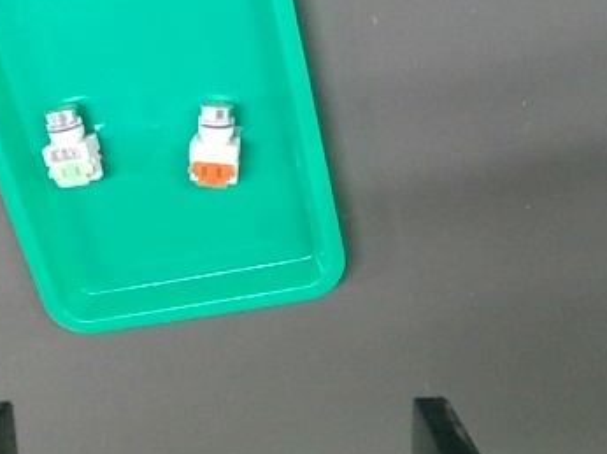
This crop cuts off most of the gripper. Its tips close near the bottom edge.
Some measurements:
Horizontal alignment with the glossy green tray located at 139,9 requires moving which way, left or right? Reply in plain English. Horizontally, the glossy green tray located at 139,9 is offset from the gripper to the left.
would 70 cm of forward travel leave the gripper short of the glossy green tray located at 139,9 No.
